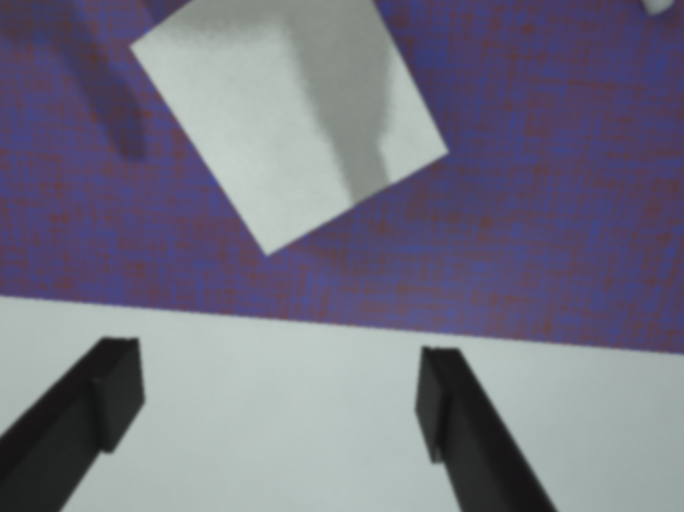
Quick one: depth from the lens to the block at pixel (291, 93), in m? 0.122m.
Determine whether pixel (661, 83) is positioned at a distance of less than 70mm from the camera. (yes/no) No.
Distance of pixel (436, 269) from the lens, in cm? 17.7cm.
